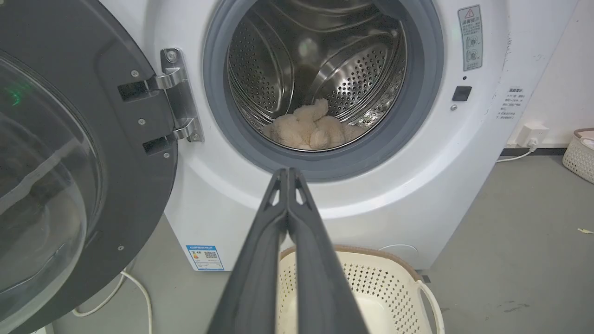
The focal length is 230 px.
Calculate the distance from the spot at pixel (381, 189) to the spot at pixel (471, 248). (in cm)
45.9 centimetres.

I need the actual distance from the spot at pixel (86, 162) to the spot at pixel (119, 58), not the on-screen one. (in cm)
12.1 centimetres.

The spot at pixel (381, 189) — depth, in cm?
43.0 centimetres.

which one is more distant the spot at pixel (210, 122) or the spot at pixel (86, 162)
The spot at pixel (210, 122).

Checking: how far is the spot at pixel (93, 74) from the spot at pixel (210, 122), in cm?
15.6 centimetres.

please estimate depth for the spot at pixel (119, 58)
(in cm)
23.7 centimetres.

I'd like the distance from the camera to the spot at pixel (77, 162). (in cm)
23.4 centimetres.

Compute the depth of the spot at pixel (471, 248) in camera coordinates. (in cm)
64.0 centimetres.

